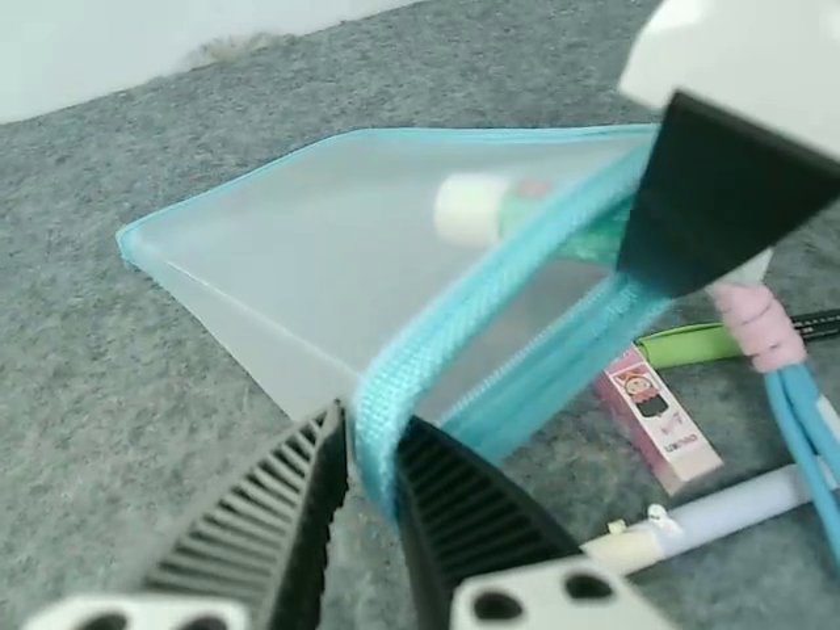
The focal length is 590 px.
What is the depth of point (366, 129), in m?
0.296
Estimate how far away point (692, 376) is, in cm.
20.1
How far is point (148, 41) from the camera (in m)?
0.325
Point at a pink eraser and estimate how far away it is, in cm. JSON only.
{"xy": [675, 446], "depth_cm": 17.9}
